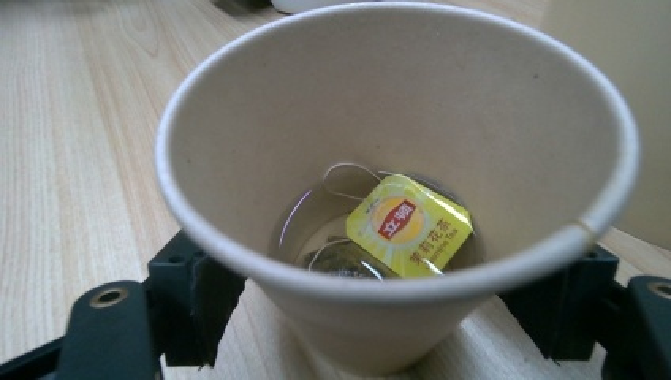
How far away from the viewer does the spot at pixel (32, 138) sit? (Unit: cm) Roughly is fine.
About 19 centimetres.
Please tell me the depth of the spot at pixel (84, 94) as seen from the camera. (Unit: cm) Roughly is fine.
About 21 centimetres.
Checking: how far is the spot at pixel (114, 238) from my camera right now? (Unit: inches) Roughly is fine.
About 6 inches.
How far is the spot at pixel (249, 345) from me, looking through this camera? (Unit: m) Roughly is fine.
About 0.11 metres.
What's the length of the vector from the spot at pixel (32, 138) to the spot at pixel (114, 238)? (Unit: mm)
About 99 millimetres.
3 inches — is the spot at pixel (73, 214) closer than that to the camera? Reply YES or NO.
NO.
